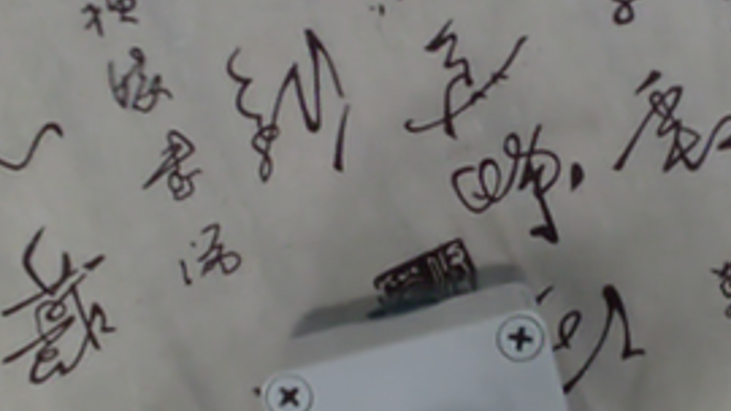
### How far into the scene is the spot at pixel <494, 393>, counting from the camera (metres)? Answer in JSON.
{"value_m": 0.303}

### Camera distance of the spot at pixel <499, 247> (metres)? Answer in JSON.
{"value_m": 0.380}

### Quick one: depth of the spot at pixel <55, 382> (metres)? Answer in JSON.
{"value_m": 0.391}

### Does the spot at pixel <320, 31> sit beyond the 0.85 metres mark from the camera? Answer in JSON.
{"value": false}

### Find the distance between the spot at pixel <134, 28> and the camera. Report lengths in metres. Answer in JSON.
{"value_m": 0.380}

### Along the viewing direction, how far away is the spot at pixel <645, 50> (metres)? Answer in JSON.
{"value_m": 0.373}

